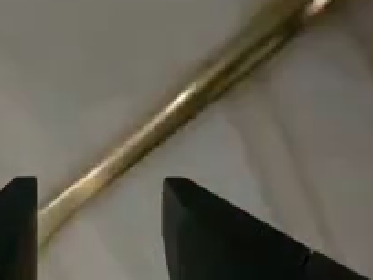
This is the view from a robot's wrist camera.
How far off is the spot at pixel 349,198 from whoever took this picture?
Options: 30 cm | 13 cm | 20 cm
Answer:
13 cm
At what distance from the camera does the thin yellow utensil at pixel 267,24 appear?
Options: 20 cm | 12 cm
Answer:
12 cm
In terms of distance to the camera, which is greater: the spot at pixel 86,167 or the spot at pixel 300,247?
Options: the spot at pixel 86,167 | the spot at pixel 300,247
Answer:
the spot at pixel 86,167
Need the farther of the spot at pixel 99,143 and the spot at pixel 220,233 from the camera.
Options: the spot at pixel 220,233 | the spot at pixel 99,143
Answer:
the spot at pixel 99,143
What's the depth to the spot at pixel 42,68?
Options: 5 cm | 3 cm | 12 cm | 8 cm
Answer:
12 cm
How far from the camera would you say the spot at pixel 145,17 is?
Options: 6 cm | 12 cm
Answer:
12 cm
